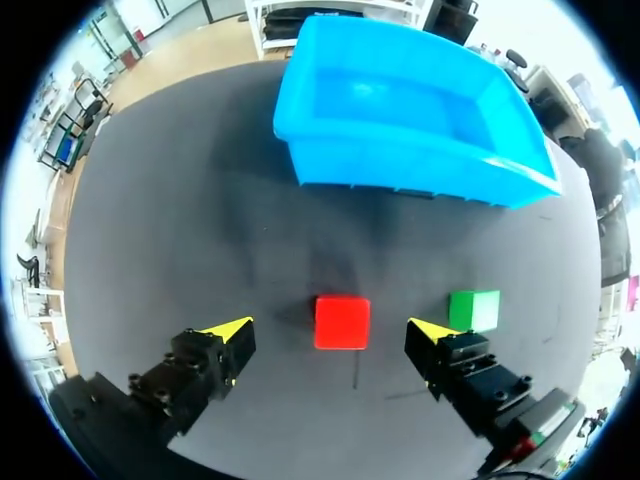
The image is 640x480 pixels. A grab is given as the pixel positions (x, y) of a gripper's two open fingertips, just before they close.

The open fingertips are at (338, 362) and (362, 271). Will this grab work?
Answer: Yes

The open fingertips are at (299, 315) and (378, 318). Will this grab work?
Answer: Yes

